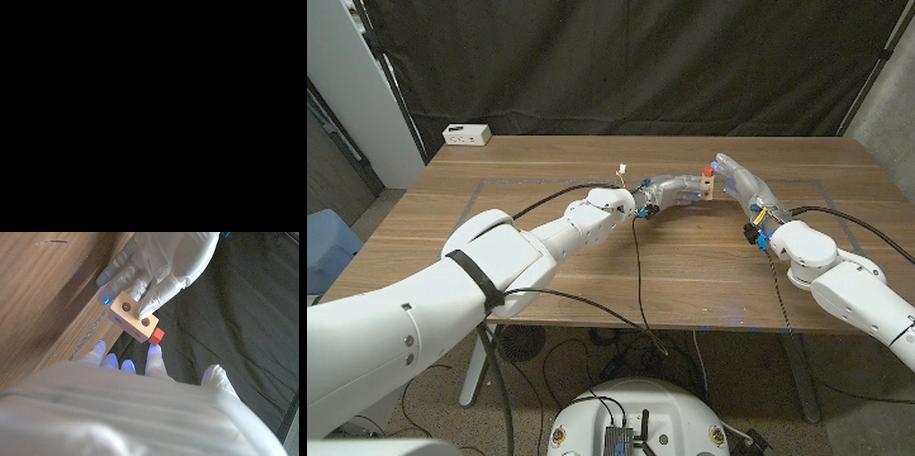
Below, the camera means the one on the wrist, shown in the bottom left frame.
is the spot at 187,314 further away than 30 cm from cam yes
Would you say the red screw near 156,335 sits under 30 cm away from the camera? yes
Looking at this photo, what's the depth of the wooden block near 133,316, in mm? Around 180 mm.
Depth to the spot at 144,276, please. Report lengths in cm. Somewhere near 21.1 cm.
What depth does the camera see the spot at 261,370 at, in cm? Roughly 66.1 cm.
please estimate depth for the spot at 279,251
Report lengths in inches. Maybe 30.6 in.
